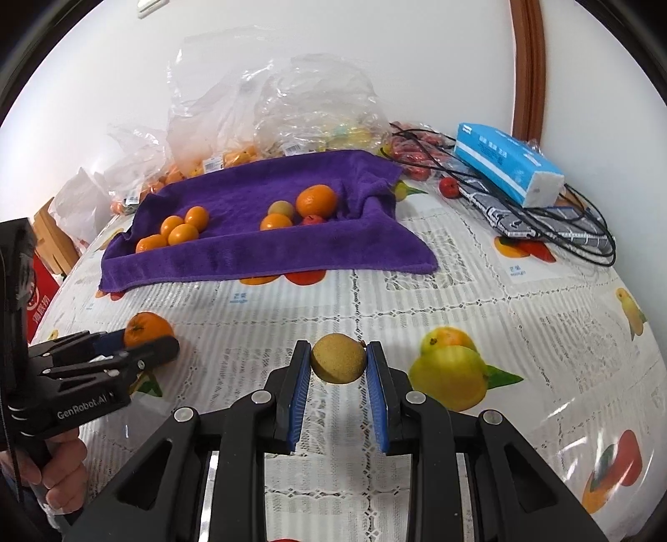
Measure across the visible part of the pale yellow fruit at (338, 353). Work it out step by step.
True size ≈ 2.2 cm
Edge pixels: (338, 333), (338, 383)
Size in the image = 383 − 333 = 50 px
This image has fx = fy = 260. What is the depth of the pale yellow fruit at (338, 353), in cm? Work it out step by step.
Distance from the camera = focal length × true size / size in the image = 260 × 2.2 / 50 = 11.4 cm
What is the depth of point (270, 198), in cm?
31.9
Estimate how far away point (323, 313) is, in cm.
18.7
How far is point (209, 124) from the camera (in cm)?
32.1
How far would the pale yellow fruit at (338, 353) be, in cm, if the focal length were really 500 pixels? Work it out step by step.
Distance from the camera = focal length × true size / size in the image = 500 × 2.2 / 50 = 22.0 cm
